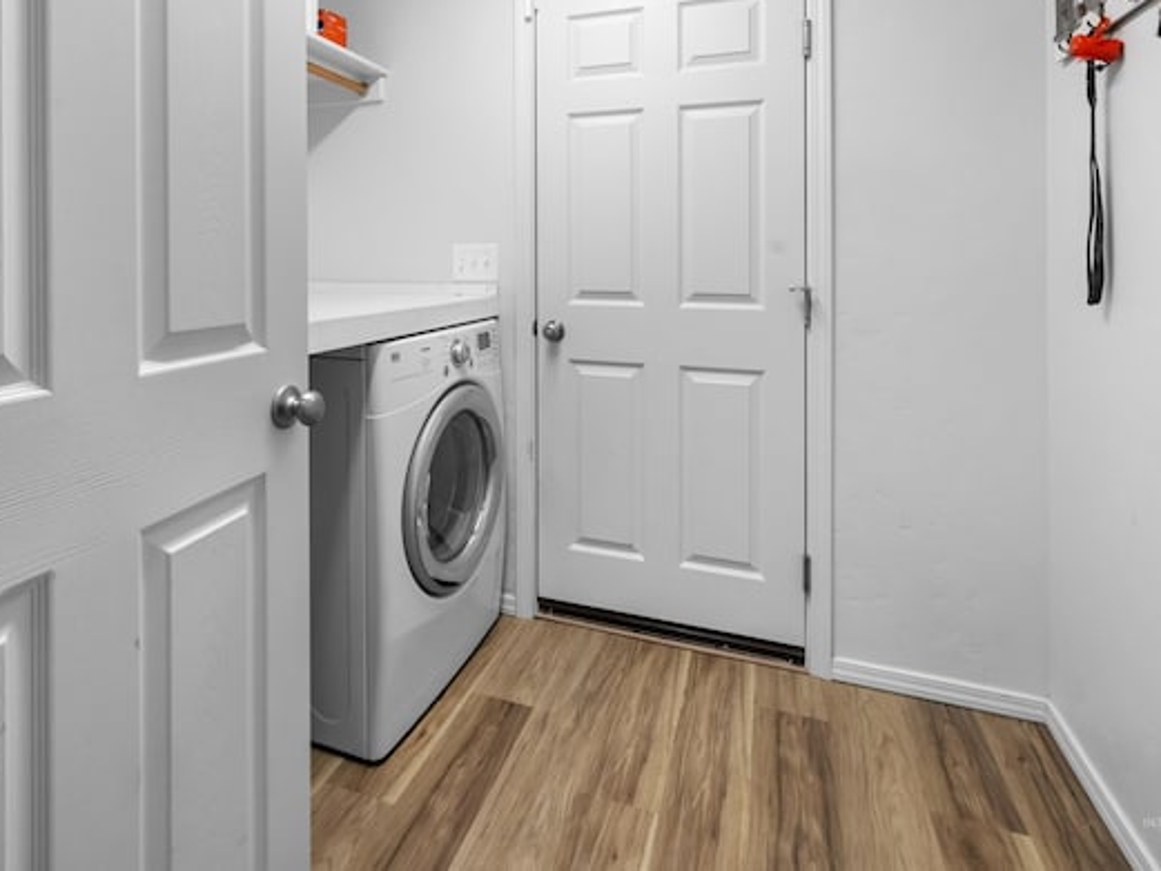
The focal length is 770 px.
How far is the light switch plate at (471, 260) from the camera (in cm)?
239.0
